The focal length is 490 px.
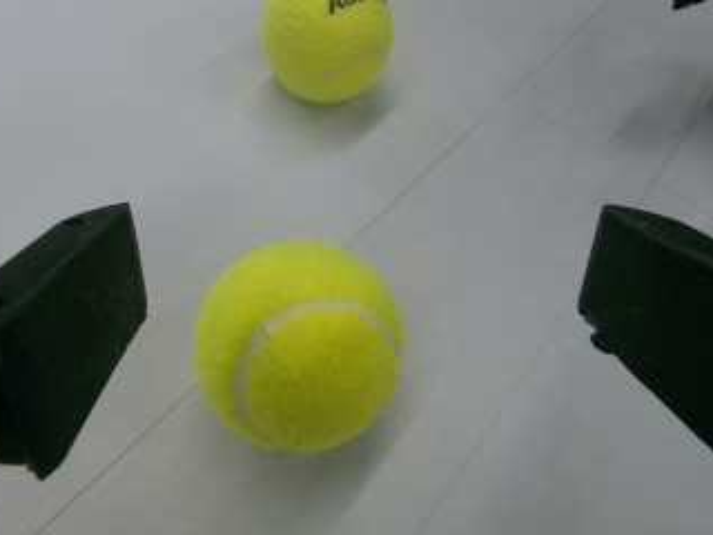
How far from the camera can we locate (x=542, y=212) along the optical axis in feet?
0.808

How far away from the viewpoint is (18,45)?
0.263 metres

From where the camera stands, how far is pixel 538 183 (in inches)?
10.10

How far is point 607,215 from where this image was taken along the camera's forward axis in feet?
0.294

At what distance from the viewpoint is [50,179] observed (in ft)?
0.714

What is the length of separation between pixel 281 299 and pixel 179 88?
18.5cm

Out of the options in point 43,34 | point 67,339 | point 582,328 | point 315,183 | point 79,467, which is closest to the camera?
point 67,339

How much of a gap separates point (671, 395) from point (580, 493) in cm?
12.0

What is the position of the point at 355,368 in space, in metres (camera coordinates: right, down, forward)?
(0.000, 0.028, 0.134)

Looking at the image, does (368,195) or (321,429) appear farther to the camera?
(368,195)

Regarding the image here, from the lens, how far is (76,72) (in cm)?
25.7

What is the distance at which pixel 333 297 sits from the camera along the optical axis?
135mm

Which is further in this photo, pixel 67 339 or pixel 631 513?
pixel 631 513

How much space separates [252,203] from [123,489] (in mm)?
128

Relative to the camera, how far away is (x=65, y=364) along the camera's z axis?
0.222ft

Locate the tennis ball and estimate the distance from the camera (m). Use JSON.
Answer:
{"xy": [299, 344], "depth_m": 0.127}

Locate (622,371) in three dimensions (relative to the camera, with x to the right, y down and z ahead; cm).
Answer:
(11.0, 4.3, 20.6)

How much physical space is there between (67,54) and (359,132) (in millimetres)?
172
